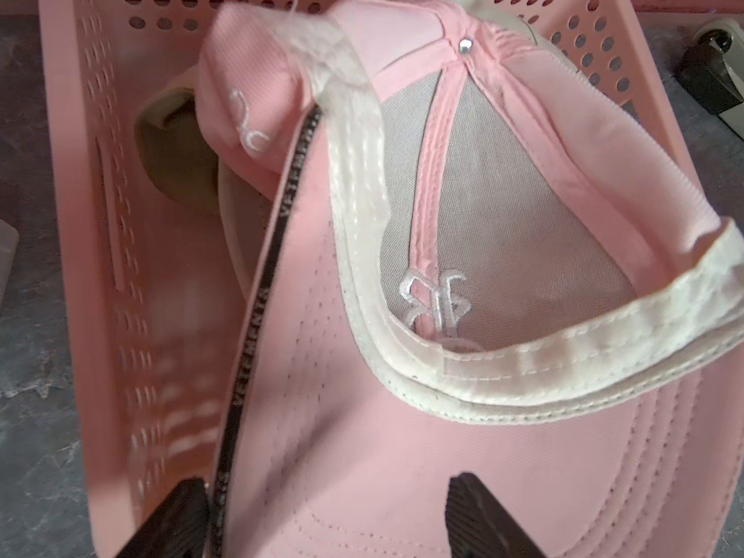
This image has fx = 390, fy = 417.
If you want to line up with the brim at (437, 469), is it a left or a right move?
Pretty sure it's right.
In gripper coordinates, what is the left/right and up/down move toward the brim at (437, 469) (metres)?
Move the gripper 0.038 metres to the right and 0.030 metres down.
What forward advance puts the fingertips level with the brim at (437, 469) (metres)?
0.030 metres ahead.
